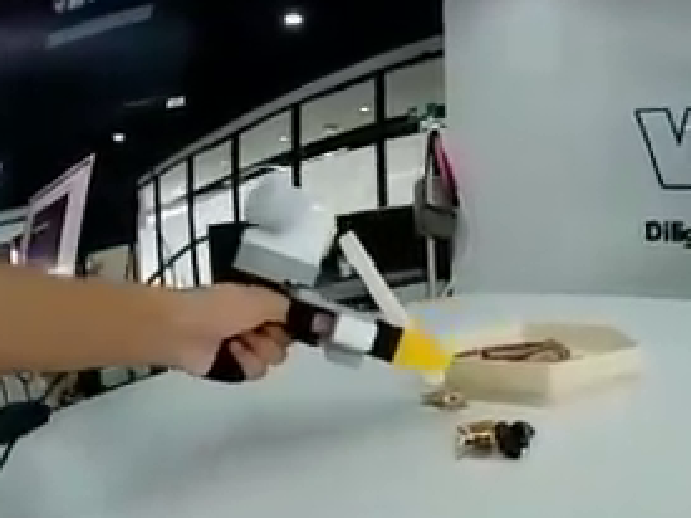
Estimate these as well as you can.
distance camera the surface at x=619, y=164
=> 2.45 m
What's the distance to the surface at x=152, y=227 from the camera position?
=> 5.96 m
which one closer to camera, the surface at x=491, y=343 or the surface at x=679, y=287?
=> the surface at x=491, y=343
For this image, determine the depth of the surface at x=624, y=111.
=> 2.43 m
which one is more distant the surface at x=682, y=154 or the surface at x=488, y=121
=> the surface at x=488, y=121
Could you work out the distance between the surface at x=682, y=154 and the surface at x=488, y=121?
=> 1.05 m
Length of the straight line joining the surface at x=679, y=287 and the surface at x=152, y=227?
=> 5.40 m
